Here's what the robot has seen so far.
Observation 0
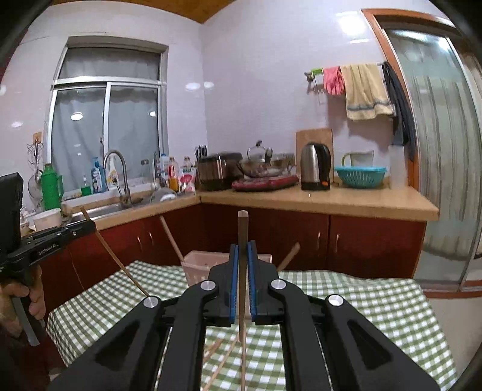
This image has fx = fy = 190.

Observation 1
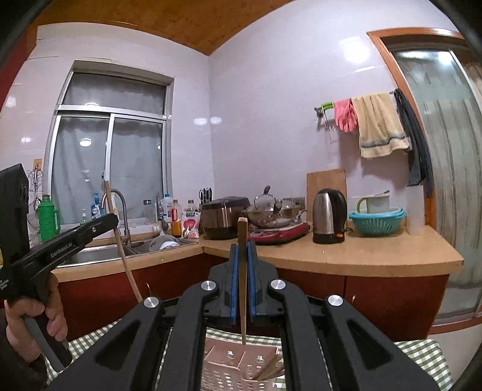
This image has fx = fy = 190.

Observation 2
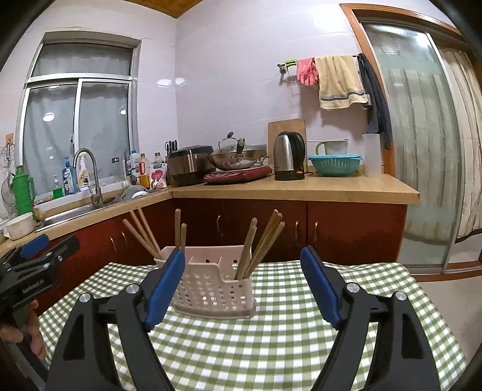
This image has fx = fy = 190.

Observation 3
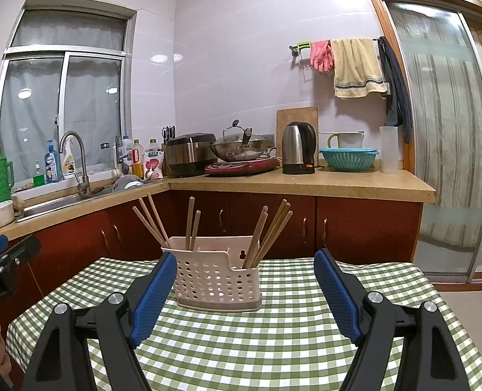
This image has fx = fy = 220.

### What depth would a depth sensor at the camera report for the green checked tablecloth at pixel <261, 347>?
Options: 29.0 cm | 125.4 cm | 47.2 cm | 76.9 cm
29.0 cm

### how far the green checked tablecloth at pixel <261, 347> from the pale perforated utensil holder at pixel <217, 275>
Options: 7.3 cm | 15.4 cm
15.4 cm

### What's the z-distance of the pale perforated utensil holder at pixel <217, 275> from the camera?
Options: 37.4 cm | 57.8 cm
37.4 cm

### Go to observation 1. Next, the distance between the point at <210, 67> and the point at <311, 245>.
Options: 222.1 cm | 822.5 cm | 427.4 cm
222.1 cm

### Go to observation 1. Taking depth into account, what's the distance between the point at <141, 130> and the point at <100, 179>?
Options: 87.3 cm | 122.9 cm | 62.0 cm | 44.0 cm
62.0 cm

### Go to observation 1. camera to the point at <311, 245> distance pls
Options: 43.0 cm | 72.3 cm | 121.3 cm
72.3 cm

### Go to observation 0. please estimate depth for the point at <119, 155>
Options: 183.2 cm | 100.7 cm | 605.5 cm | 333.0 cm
100.7 cm

